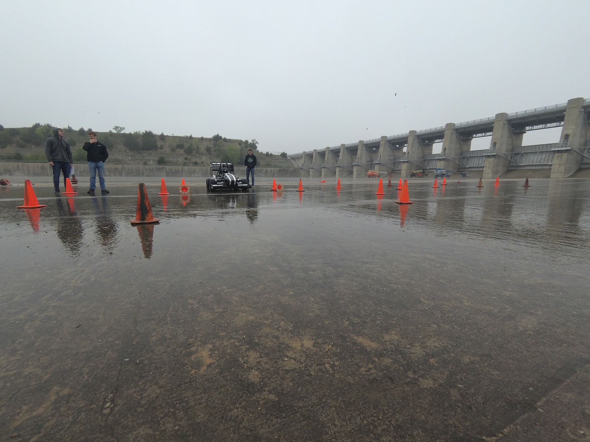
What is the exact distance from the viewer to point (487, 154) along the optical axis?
4525cm

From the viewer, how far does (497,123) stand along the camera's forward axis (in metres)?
44.5

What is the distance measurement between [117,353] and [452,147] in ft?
197

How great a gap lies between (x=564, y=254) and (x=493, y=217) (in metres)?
3.05

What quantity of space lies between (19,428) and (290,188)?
16249 millimetres

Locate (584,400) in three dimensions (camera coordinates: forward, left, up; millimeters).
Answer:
(1290, -1346, -836)

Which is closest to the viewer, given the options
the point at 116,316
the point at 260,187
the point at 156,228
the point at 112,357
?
the point at 112,357

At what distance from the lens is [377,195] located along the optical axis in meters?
11.5

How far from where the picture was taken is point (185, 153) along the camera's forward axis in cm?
6975

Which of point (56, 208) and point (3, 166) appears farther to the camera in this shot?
point (3, 166)

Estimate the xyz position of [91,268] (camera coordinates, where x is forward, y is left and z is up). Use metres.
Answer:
(2.86, 2.10, -0.49)

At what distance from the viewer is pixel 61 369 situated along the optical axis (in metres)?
1.46

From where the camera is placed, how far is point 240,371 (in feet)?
4.84

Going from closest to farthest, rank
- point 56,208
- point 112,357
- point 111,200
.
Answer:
point 112,357
point 56,208
point 111,200

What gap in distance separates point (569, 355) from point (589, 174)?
4982 centimetres

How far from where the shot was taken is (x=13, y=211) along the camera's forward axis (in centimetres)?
630

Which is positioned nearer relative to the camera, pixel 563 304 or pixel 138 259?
pixel 563 304

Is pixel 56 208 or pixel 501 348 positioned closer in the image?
pixel 501 348

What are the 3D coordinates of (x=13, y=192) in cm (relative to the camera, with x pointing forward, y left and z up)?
(1138, 1152, 118)

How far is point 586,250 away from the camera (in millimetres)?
3633

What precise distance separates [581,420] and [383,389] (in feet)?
2.69

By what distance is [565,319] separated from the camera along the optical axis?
1968 millimetres

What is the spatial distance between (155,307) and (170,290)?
0.96ft
